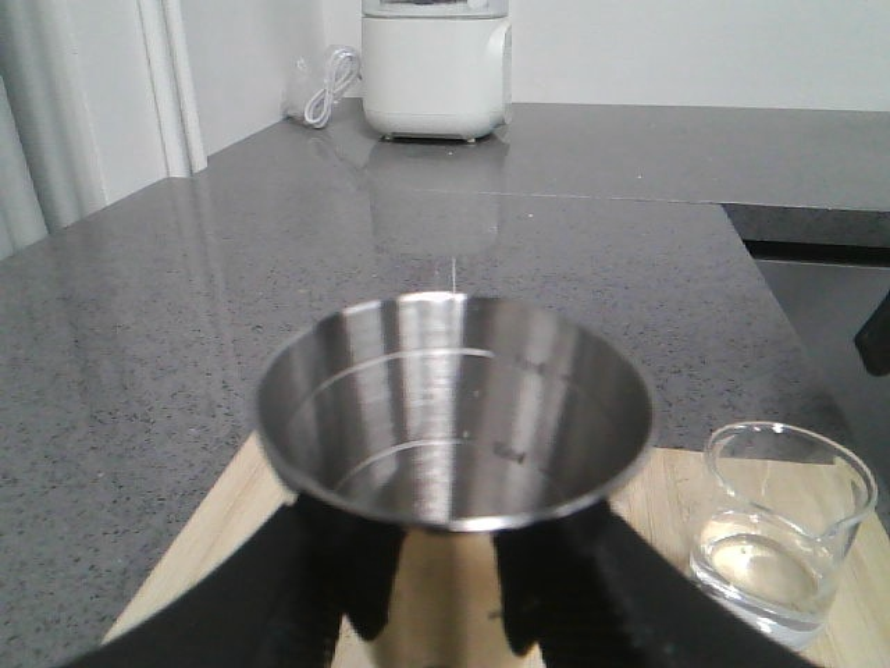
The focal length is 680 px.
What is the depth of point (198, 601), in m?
0.071
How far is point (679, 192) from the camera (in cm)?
75.6
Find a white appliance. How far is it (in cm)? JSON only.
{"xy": [434, 63], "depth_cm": 91.4}
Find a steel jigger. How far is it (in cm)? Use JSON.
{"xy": [458, 418], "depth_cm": 12.2}
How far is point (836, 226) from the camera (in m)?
0.710
